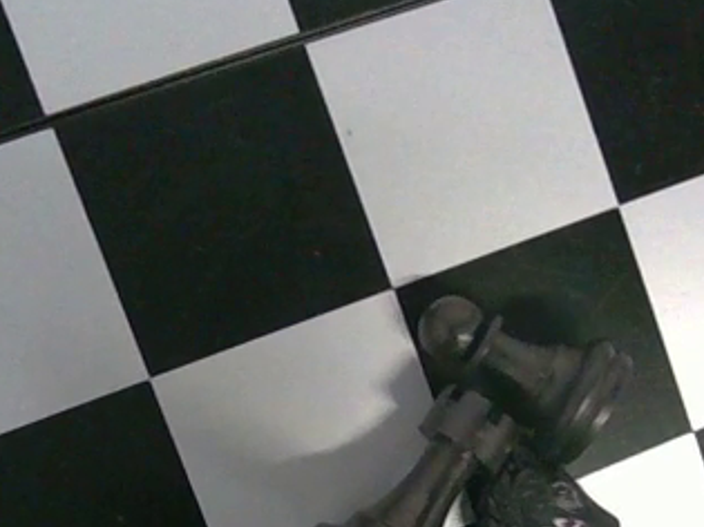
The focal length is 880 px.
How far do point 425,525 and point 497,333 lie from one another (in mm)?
25

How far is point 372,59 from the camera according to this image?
0.364ft

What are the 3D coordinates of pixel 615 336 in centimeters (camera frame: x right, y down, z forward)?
(3.4, 1.0, 11.3)

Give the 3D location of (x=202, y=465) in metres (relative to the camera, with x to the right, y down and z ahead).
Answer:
(-0.018, 0.025, 0.106)

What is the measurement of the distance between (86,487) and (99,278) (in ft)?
0.08

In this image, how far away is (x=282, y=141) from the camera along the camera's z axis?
0.11 m

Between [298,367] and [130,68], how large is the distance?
1.61 inches

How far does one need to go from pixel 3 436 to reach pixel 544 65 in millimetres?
81

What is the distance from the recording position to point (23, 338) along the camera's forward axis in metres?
0.10

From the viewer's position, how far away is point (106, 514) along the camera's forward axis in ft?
0.34

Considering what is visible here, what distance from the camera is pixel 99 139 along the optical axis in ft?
0.35

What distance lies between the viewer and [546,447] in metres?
0.10

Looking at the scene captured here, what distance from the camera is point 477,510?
0.351ft

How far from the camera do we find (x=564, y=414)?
0.10 m

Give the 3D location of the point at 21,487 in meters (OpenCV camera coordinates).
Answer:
(-0.039, 0.027, 0.103)

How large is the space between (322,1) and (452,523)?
2.63 inches

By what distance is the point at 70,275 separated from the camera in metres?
0.10
